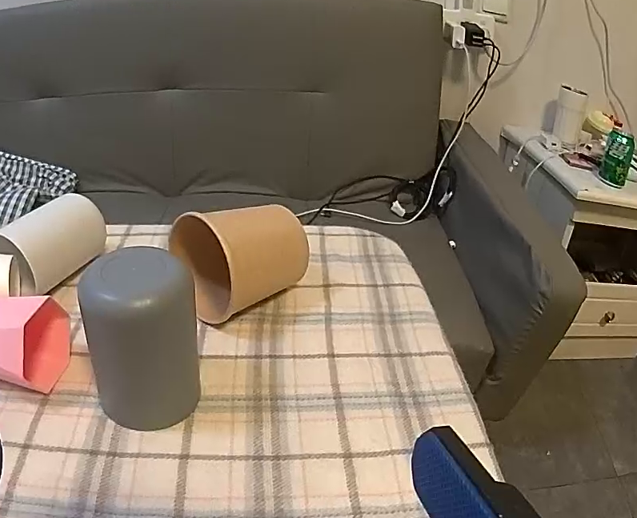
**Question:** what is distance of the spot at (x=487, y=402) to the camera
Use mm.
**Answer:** 794 mm.

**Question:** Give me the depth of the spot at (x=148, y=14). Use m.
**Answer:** It's roughly 0.905 m from the lens.

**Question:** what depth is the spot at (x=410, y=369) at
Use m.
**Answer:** That's 0.366 m.

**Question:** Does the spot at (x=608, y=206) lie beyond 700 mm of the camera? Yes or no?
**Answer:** Yes.

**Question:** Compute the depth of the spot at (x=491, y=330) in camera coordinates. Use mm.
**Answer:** It's 775 mm away.

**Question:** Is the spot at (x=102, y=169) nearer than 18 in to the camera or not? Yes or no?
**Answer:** No.

